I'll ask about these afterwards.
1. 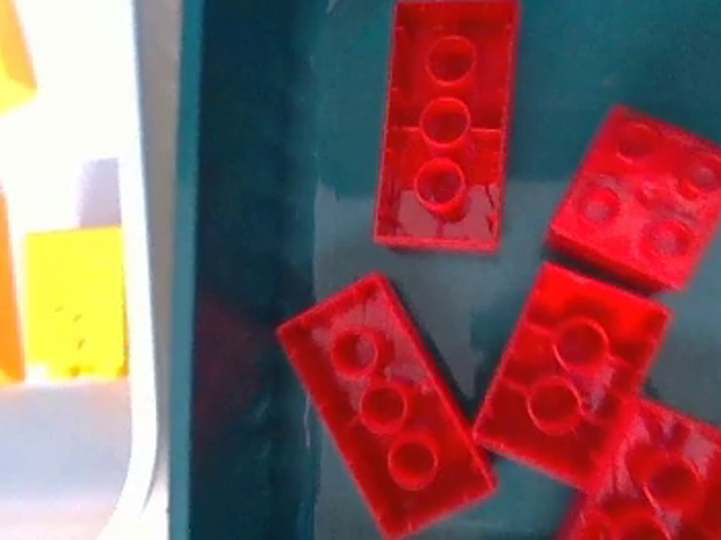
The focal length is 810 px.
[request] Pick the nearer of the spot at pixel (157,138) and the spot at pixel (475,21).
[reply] spot at pixel (157,138)
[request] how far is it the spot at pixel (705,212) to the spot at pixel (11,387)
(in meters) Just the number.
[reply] 0.210
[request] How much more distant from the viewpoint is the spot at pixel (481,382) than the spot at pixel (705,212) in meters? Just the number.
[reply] 0.040
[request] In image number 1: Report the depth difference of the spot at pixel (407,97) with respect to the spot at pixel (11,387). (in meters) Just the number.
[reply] -0.037
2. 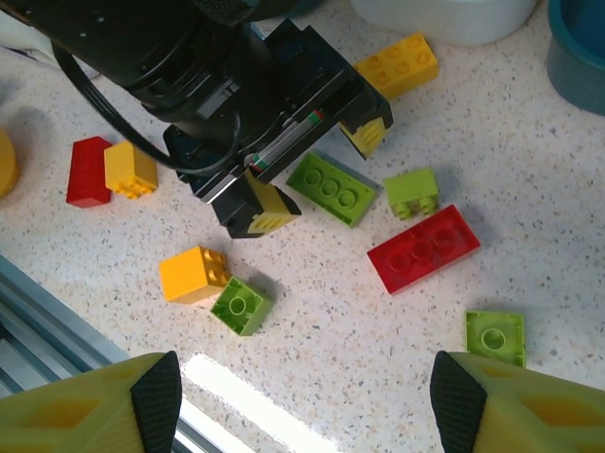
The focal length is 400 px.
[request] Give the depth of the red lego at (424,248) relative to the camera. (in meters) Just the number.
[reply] 0.256
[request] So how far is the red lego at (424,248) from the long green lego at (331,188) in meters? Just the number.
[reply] 0.083
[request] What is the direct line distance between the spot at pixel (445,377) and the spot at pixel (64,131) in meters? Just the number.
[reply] 0.471
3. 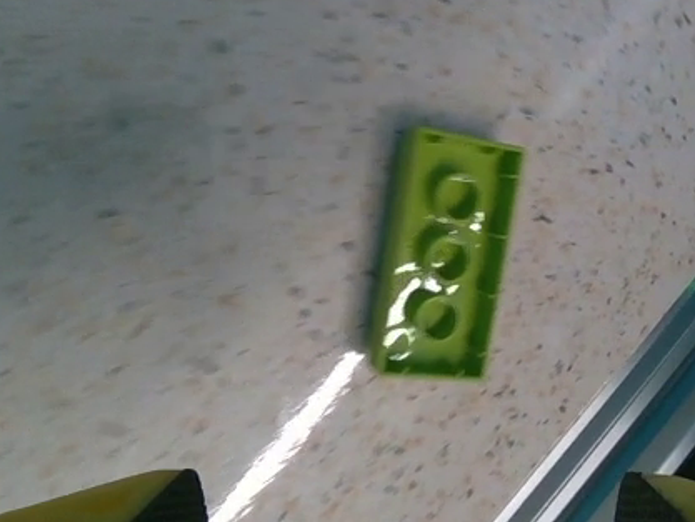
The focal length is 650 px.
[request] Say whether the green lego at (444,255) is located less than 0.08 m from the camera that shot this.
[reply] no
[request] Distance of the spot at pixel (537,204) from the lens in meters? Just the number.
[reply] 0.186
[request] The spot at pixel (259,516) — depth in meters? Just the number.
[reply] 0.176
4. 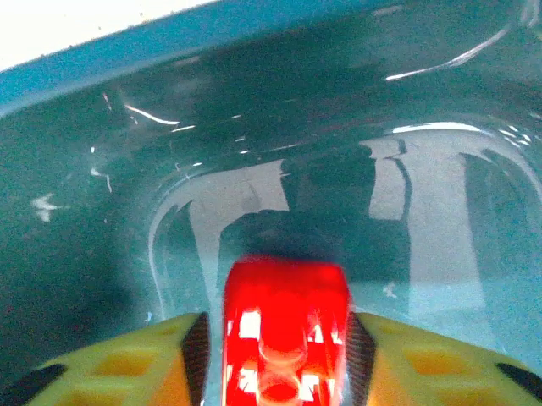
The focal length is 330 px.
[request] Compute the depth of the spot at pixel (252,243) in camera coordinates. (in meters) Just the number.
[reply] 0.109
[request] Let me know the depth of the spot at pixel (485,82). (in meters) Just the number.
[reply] 0.086
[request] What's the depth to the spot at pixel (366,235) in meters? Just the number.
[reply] 0.103
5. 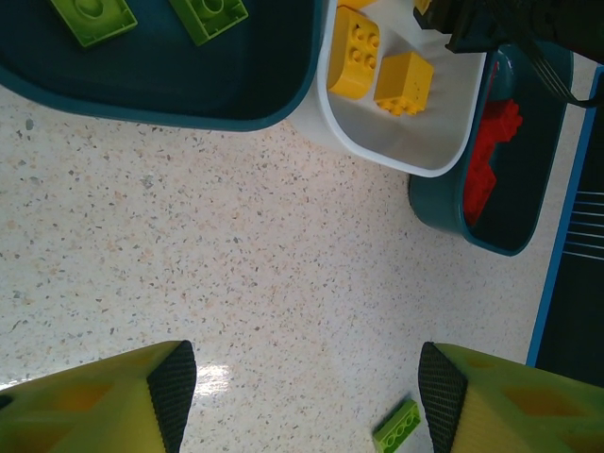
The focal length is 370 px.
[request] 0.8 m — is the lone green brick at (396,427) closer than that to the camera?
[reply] yes
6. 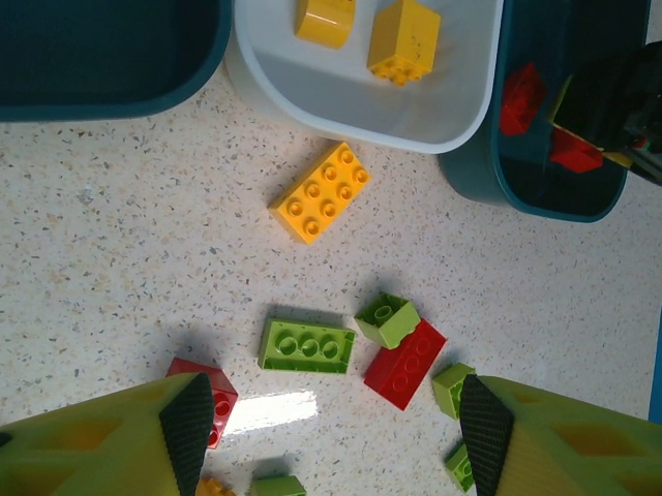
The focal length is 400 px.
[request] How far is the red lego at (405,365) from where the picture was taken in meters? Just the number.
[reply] 0.295
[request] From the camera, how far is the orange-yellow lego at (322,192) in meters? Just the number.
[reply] 0.252
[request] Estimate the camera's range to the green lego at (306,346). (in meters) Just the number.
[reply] 0.272
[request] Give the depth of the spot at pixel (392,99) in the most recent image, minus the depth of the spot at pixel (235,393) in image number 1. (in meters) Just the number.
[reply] 0.088
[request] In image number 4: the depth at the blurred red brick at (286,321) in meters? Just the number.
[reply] 0.083
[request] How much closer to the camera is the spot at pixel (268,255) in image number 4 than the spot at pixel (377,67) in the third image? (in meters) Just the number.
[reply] 0.058
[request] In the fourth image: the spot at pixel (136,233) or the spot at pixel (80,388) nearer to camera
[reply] spot at pixel (80,388)
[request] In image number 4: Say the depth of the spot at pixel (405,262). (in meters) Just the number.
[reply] 0.102
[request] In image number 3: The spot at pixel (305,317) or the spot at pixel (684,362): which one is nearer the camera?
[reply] spot at pixel (305,317)
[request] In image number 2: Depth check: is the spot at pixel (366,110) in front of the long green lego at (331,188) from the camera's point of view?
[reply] yes
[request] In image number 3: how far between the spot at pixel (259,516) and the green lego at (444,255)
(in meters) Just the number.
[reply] 0.086
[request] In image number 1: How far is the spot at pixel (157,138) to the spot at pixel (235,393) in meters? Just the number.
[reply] 0.066
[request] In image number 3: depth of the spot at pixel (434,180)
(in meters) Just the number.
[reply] 0.165
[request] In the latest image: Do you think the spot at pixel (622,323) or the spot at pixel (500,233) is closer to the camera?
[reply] spot at pixel (500,233)
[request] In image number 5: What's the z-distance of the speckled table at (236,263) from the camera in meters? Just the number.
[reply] 0.267
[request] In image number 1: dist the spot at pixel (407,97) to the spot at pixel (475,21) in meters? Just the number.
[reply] 0.025
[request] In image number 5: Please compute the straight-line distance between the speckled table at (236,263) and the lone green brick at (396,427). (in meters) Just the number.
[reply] 0.276
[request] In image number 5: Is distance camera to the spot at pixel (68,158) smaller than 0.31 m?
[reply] yes
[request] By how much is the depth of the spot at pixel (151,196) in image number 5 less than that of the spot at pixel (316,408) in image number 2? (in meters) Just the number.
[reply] 0.049
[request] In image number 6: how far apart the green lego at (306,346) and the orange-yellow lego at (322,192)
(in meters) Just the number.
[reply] 0.104
